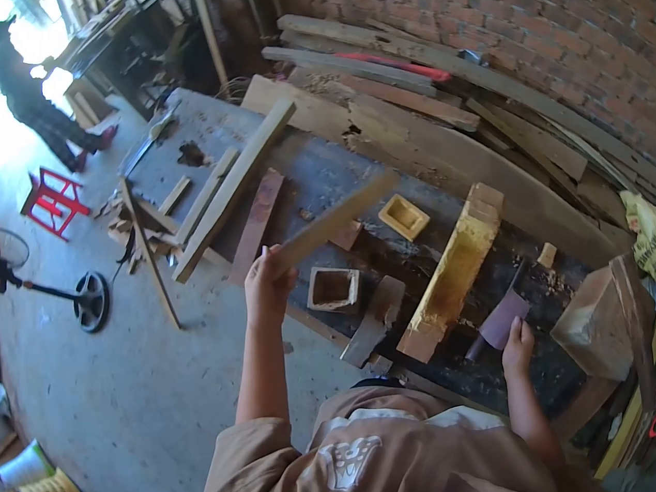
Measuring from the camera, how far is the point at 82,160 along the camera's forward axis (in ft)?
6.314

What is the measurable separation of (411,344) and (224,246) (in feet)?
1.628

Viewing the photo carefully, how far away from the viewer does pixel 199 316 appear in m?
1.436

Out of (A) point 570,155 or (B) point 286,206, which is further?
(A) point 570,155

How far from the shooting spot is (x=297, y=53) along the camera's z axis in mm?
1213

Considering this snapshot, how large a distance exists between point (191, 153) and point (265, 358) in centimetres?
72.9

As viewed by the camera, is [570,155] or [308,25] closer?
[570,155]

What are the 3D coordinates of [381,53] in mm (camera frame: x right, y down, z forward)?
(221, -829, 1172)

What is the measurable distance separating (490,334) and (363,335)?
255mm

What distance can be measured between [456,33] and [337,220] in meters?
1.225

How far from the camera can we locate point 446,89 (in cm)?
115.2

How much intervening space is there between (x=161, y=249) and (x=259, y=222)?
1.105 meters

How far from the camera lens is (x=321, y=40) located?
1.273 m

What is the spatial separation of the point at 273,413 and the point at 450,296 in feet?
1.344

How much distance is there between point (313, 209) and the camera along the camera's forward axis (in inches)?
29.69

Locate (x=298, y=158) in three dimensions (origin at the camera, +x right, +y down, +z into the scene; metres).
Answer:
(-0.077, -0.224, 0.793)

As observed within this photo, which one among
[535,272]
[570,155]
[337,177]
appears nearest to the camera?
[535,272]

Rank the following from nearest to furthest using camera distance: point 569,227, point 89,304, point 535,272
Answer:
point 535,272 → point 569,227 → point 89,304

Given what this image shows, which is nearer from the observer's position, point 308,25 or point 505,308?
point 505,308

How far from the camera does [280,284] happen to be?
1.577ft

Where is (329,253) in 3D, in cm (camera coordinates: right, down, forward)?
(0.3, 1.7, 70.8)

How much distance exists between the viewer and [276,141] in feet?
2.662

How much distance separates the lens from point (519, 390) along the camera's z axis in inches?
16.42
